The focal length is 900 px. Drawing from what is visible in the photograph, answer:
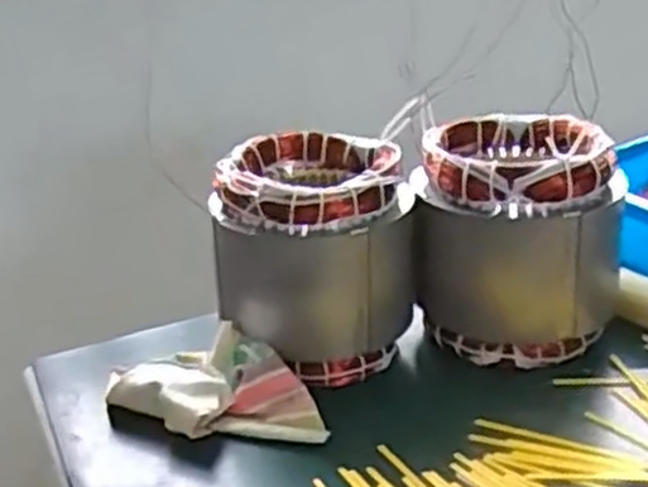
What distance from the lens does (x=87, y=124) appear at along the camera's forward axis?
47.53 inches

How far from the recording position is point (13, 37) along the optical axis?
3.447ft

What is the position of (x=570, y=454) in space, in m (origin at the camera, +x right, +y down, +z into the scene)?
(0.158, 0.137, 0.619)

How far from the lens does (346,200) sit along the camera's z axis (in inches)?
25.14

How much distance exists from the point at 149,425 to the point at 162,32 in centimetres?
65.3

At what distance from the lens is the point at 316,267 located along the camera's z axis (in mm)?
648

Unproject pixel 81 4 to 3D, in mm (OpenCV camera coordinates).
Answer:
(-294, -290, 1062)

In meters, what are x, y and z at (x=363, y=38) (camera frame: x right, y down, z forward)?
(0.058, -0.318, 1.412)

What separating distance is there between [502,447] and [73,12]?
0.74 meters

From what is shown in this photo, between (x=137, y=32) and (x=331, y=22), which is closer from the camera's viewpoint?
(x=137, y=32)

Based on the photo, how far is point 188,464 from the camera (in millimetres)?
626

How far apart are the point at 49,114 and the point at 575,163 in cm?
75.1

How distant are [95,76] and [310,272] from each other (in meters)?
0.64

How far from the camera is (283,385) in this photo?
0.65 meters

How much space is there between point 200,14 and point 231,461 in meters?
0.71

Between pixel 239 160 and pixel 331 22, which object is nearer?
pixel 239 160

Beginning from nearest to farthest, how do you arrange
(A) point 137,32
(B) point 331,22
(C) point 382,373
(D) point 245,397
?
1. (D) point 245,397
2. (C) point 382,373
3. (A) point 137,32
4. (B) point 331,22

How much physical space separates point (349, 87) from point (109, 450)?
949mm

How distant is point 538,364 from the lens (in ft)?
2.32

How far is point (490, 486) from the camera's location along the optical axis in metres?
0.59

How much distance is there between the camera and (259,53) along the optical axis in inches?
51.23

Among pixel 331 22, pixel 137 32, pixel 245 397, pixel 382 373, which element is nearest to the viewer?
pixel 245 397

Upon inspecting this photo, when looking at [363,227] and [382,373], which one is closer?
[363,227]
